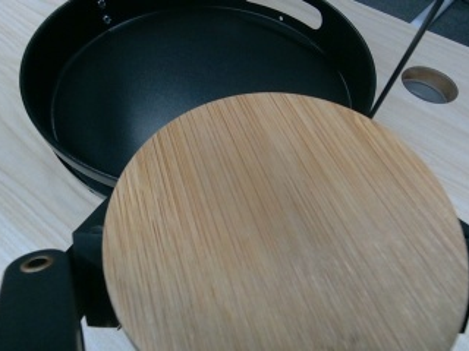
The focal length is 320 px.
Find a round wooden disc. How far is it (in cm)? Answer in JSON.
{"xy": [286, 247], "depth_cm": 6.6}
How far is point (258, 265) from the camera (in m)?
0.064
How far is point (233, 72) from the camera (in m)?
0.276
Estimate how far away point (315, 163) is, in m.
0.077
